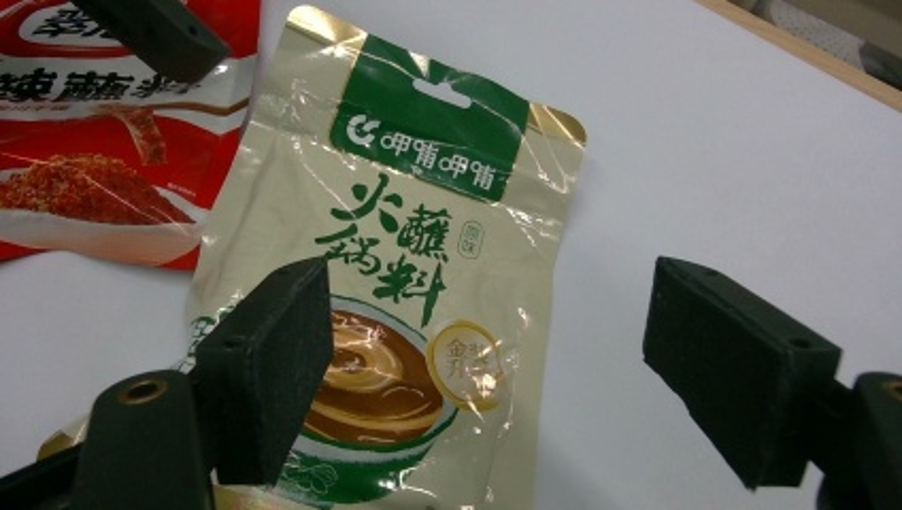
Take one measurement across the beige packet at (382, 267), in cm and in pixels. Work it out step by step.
Actual span ≈ 12.2 cm
Opposite edges: (206, 242), (549, 291)
Apparent span = √((549 - 206)² + (291 - 242)²) = 346 px
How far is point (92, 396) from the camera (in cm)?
13.3
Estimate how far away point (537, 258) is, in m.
0.184
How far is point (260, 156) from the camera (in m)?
0.169
